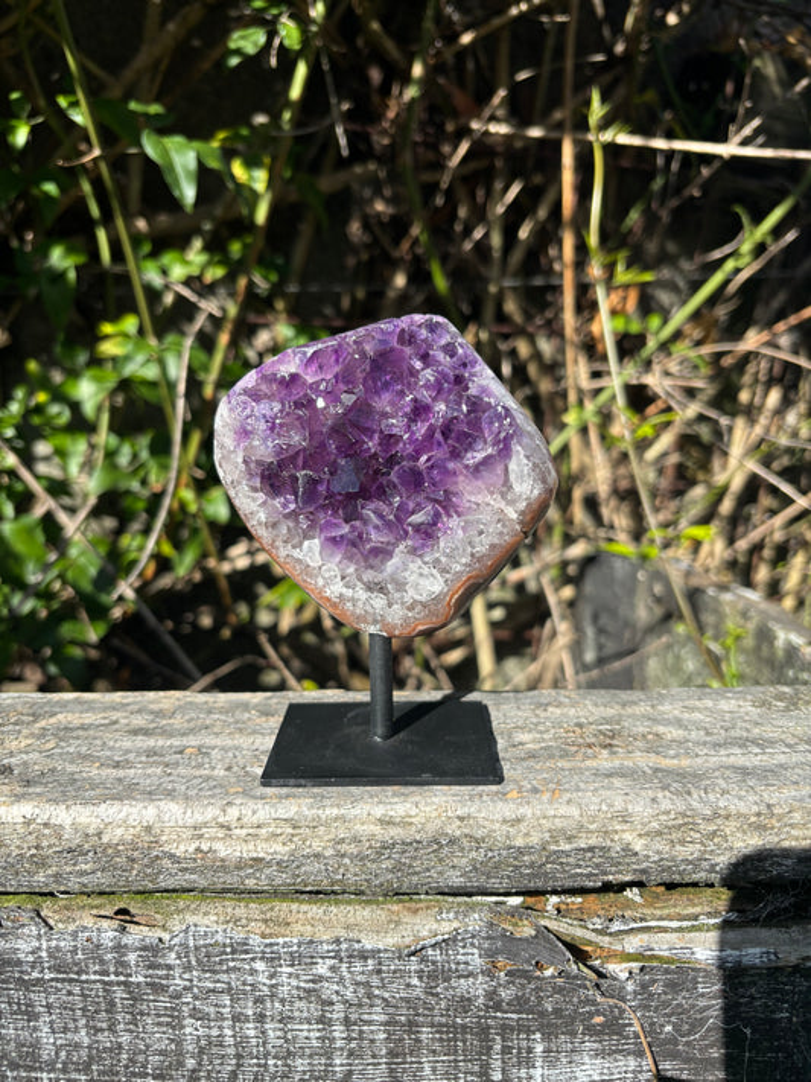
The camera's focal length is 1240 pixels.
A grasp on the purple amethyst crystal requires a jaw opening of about 10.5 cm.
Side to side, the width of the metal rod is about 0.8 cm.
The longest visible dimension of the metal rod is 3.6 cm.
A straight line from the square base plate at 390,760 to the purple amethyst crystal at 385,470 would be 10.4 cm long.
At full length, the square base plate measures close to 8.0 cm.
